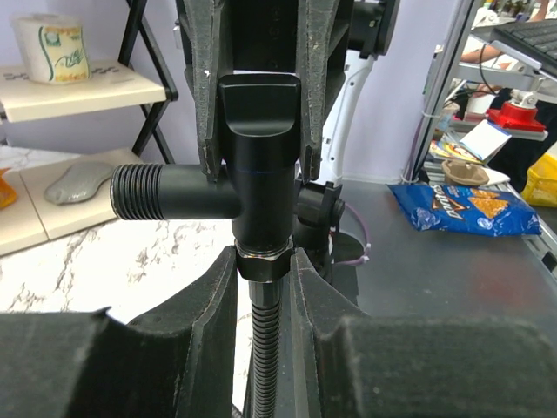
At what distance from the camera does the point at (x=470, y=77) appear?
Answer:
707 mm
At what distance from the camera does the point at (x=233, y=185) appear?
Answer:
112 mm
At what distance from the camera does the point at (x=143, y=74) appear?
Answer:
780 mm
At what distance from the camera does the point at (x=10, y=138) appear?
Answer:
843 mm
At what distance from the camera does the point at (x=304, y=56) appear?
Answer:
103 mm
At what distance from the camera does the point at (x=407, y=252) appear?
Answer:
650 mm
